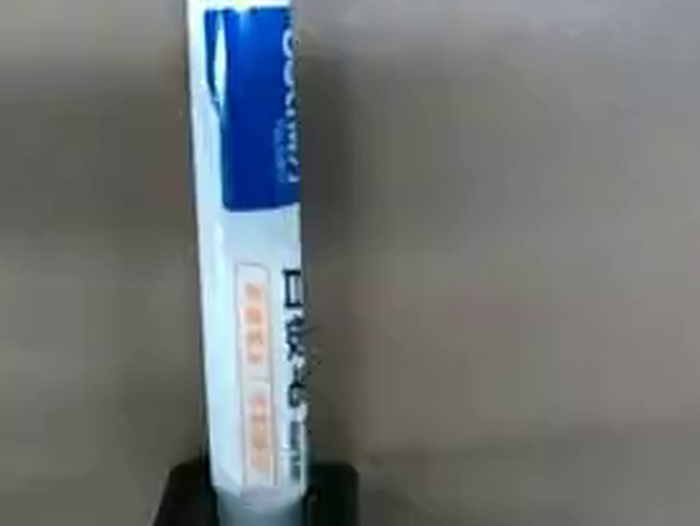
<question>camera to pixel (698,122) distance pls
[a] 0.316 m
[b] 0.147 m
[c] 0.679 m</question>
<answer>b</answer>
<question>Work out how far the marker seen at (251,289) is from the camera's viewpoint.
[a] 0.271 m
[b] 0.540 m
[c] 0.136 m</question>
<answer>c</answer>
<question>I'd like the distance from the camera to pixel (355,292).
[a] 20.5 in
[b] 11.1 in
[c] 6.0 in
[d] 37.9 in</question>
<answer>c</answer>
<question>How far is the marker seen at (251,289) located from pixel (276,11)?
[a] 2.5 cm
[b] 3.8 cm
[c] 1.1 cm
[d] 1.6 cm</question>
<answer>b</answer>
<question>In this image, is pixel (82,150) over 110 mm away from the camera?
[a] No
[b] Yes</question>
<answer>b</answer>
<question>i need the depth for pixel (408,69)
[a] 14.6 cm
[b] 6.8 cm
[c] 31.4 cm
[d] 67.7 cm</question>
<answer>a</answer>
